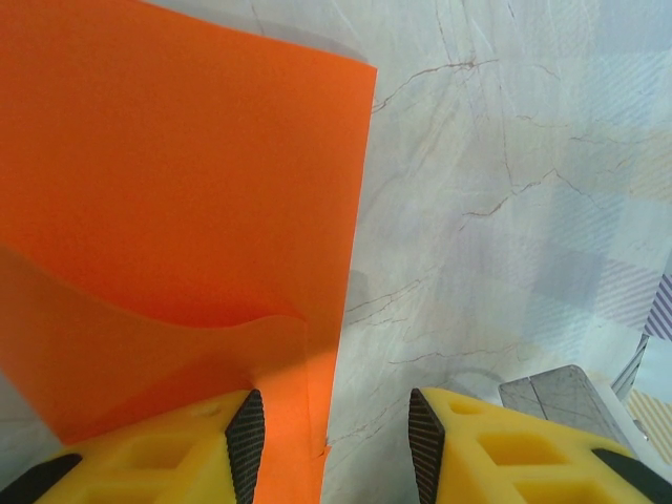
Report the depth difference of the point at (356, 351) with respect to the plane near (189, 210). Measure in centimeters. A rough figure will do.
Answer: 4
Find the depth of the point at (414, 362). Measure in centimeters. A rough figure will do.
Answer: 14
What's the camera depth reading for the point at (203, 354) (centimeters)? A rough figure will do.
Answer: 8
